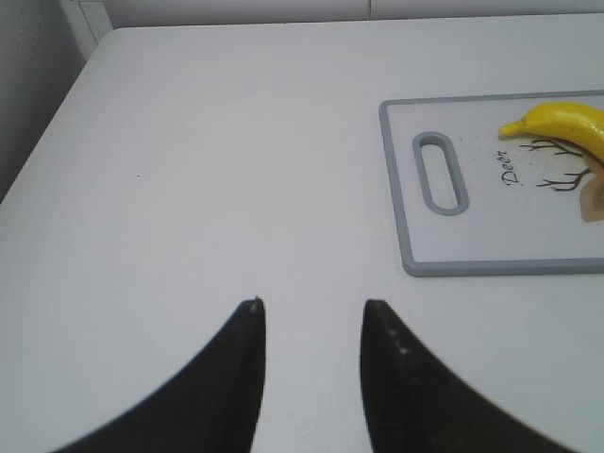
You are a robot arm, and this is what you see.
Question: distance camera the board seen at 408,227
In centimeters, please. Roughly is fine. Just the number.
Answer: 41

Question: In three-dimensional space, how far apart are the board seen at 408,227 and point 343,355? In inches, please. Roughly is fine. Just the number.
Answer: 5

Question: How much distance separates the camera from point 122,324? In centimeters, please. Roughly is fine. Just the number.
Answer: 37

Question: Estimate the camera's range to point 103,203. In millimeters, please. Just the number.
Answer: 458

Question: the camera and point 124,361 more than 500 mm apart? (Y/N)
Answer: N.

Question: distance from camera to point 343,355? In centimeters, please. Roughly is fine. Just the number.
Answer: 35

